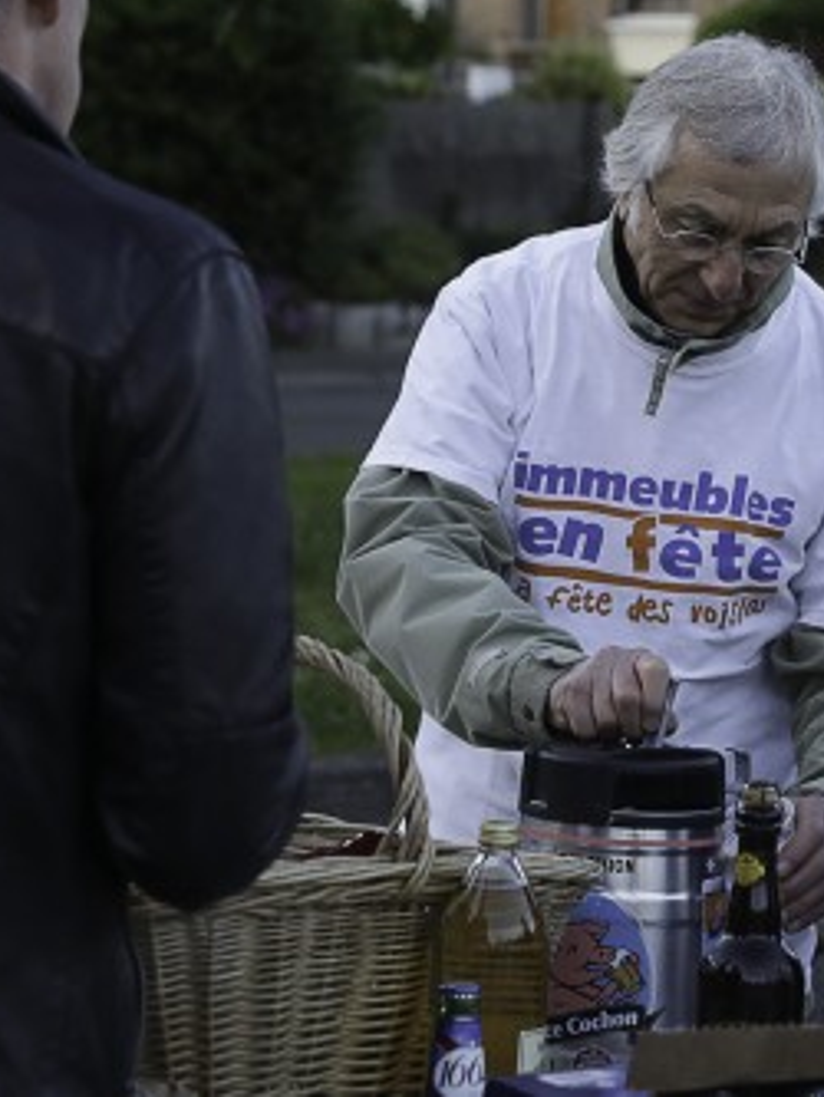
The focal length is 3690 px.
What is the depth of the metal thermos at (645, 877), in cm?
347.3
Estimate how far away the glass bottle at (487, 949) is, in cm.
327.5
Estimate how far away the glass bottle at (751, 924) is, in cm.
352.0
